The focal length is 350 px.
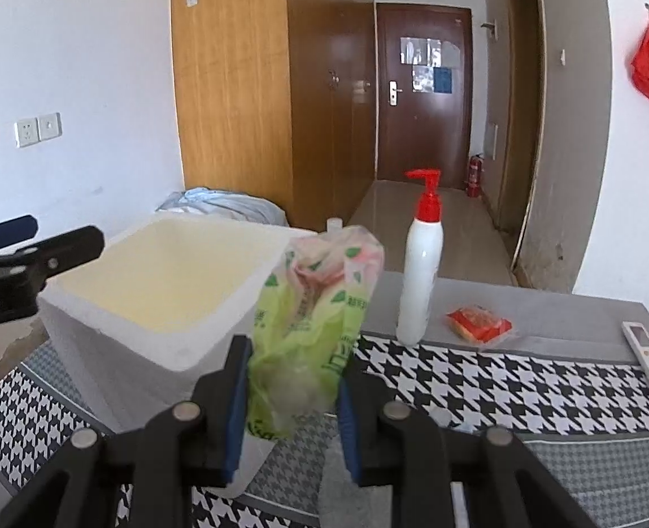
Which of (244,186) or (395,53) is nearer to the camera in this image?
(244,186)

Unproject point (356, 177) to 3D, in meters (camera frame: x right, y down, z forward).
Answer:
(0.272, -0.711, 2.789)

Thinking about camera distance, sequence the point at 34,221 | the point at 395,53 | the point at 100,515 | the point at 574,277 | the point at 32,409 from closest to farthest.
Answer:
1. the point at 100,515
2. the point at 34,221
3. the point at 32,409
4. the point at 574,277
5. the point at 395,53

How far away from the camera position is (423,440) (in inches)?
2.77

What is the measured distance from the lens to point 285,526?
0.681 ft

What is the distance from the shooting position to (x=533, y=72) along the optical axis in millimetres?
1954

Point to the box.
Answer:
[154, 324]

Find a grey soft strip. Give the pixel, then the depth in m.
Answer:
[349,522], 0.199 m

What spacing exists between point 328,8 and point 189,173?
1222 millimetres

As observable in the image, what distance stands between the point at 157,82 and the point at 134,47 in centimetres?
21.3

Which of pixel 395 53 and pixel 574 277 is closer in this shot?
pixel 574 277

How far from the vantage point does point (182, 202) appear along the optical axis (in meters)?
1.498

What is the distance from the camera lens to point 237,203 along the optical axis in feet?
4.786

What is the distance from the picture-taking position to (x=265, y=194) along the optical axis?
152.6cm

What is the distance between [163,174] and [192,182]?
0.591ft

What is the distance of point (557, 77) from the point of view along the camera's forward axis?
1291mm

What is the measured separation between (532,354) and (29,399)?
2.020 feet

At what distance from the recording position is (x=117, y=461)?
0.200 feet

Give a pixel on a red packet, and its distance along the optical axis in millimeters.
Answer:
[479, 324], 393 millimeters

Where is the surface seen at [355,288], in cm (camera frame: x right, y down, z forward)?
(1.1, 0.8, 11.7)
